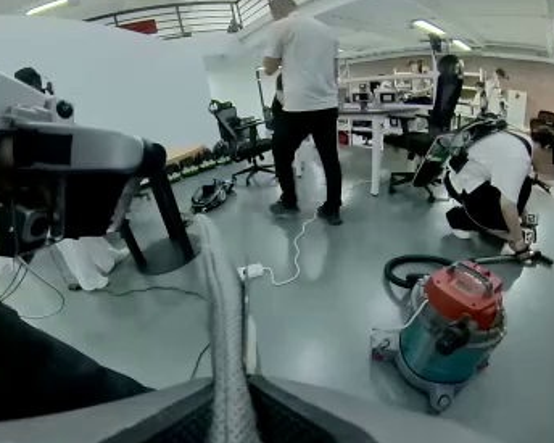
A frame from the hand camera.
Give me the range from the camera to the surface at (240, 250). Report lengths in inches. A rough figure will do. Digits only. 69
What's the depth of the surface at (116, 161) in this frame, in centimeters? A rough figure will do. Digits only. 13
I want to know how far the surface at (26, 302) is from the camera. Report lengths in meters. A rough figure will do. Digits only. 1.38
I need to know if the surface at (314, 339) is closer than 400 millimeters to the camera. no
